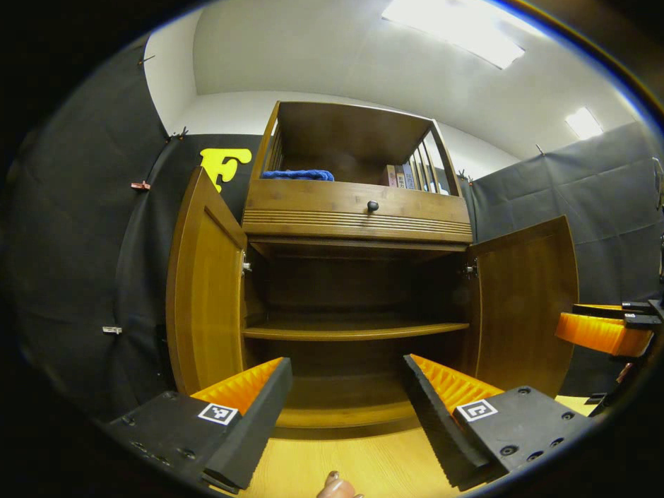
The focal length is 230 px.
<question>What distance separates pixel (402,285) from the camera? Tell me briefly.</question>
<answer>The estimated depth of pixel (402,285) from the camera is 80.1 centimetres.</answer>
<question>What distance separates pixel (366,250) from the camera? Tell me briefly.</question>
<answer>The estimated depth of pixel (366,250) from the camera is 56.1 centimetres.</answer>
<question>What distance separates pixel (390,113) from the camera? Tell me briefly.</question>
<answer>The estimated depth of pixel (390,113) from the camera is 67.4 centimetres.</answer>
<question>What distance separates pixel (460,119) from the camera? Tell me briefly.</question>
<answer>The estimated depth of pixel (460,119) from the camera is 176.4 centimetres.</answer>
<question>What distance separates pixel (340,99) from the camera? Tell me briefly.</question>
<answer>The estimated depth of pixel (340,99) from the camera is 179.5 centimetres.</answer>
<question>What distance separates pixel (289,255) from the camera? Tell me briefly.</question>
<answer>The estimated depth of pixel (289,255) from the camera is 72.2 centimetres.</answer>
